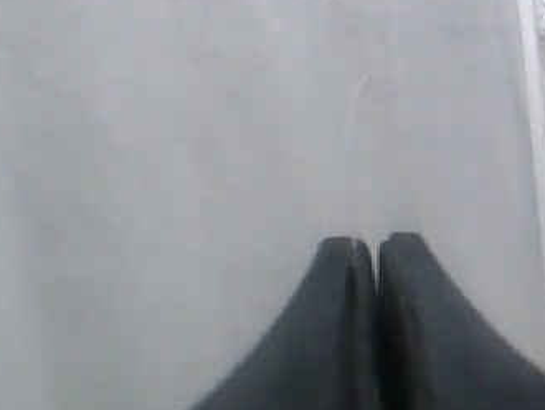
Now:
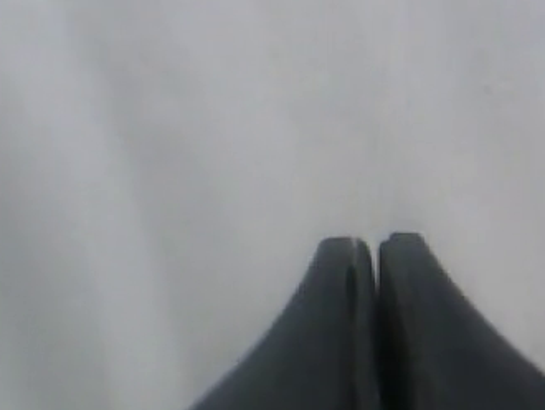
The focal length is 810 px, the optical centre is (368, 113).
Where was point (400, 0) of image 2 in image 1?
[340, 158]
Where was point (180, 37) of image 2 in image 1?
[117, 181]
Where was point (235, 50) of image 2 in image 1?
[171, 198]
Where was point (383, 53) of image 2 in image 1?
[319, 209]
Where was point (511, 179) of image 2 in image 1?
hidden
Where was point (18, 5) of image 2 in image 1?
out of view
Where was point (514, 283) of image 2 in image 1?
out of view
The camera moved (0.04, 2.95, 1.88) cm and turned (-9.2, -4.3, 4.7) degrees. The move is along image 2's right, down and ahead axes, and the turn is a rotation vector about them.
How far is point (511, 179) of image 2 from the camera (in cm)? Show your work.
In image 1: hidden, so can't triangulate
Depth by eye ≈ 104.9 cm
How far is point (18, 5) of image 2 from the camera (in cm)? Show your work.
In image 1: out of view, so can't triangulate
Depth by eye ≈ 73.4 cm
